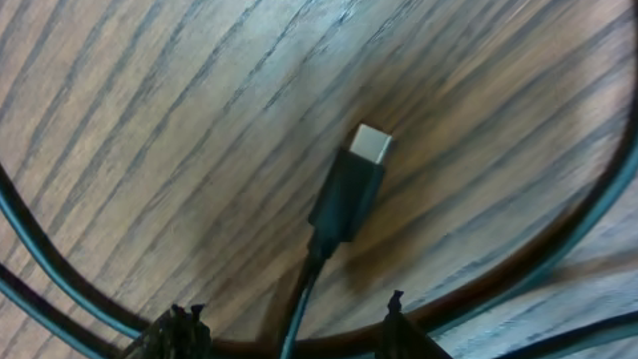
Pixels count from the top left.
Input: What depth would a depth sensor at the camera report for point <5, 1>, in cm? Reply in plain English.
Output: 11.0 cm from the camera.
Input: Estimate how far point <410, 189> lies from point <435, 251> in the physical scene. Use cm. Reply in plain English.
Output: About 1.8 cm apart.
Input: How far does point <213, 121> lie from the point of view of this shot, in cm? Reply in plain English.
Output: 11.1 cm, roughly.
